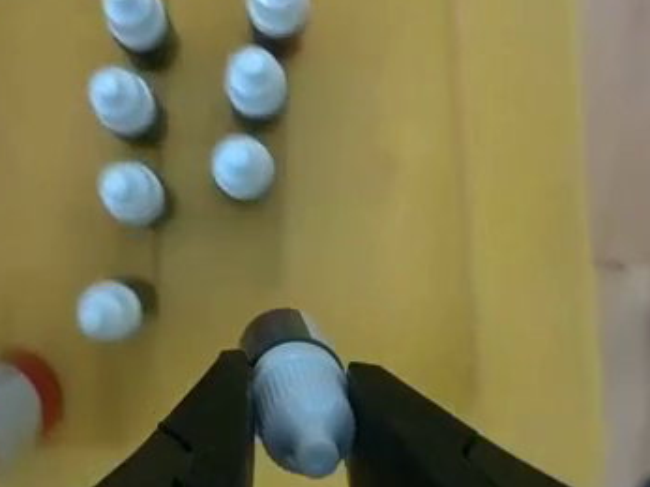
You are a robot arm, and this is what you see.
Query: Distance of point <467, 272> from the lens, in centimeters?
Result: 22.3
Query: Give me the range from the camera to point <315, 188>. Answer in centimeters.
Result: 21.8
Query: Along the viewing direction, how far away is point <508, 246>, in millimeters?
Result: 224
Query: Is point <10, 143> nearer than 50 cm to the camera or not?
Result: Yes
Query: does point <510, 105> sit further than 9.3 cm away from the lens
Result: Yes
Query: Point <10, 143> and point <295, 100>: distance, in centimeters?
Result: 10.3
